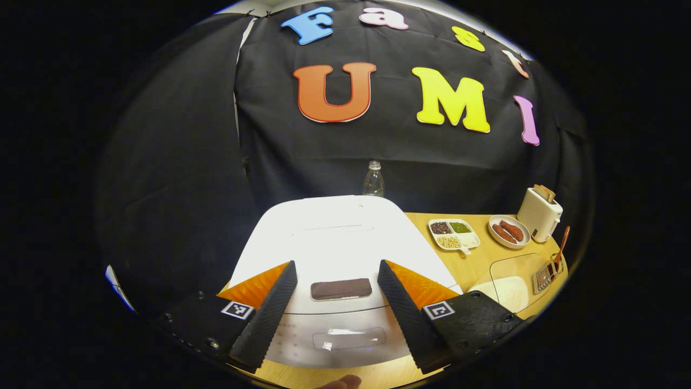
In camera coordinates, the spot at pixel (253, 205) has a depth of 68.4cm.
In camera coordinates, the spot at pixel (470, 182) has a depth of 58.5cm.
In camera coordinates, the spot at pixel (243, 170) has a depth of 61.5cm.
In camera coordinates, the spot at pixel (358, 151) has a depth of 59.6cm.
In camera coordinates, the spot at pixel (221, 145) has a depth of 49.8cm.
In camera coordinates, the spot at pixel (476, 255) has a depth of 33.3cm.
